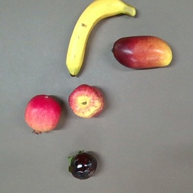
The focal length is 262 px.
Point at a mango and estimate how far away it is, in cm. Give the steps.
Pixel: (143, 52)
Edge pixels: (112, 52), (172, 52)
Size in pixels = 172 − 112 = 60 px
Physical size ≈ 12.2 cm
Distance from the camera = focal length × physical size ÷ size in pixels = 262 × 12.2 ÷ 60 = 53.3 cm
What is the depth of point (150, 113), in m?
0.589
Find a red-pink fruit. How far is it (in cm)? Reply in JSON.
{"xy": [44, 112], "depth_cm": 53.5}
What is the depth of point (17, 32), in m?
0.579
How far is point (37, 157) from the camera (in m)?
0.625
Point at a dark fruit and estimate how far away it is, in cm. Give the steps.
Pixel: (82, 165)
Edge pixels: (78, 179), (87, 153)
Size in pixels = √((87 − 78)² + (179 − 153)²) = 28 px
Physical size ≈ 6.0 cm
Distance from the camera = focal length × physical size ÷ size in pixels = 262 × 6.0 ÷ 28 = 56.1 cm
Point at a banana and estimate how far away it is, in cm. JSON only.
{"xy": [84, 36], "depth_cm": 53.7}
